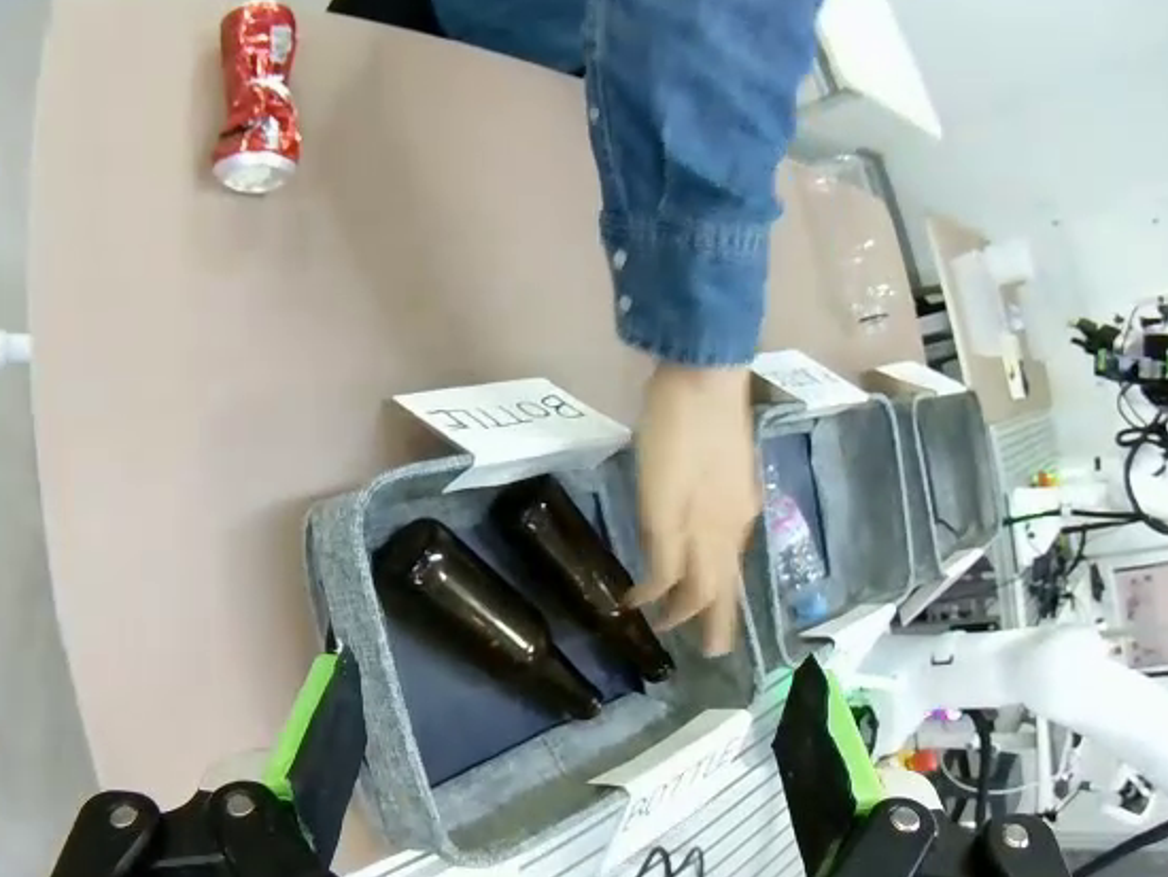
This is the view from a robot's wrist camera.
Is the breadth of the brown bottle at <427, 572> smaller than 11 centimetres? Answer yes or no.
yes
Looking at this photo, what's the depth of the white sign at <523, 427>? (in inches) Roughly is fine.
Maybe 19 inches.
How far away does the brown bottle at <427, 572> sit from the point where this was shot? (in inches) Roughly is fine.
17 inches from the camera.
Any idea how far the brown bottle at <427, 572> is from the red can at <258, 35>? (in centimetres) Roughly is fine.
That's roughly 34 centimetres.
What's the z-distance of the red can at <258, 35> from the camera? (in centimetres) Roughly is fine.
I'd estimate 39 centimetres.
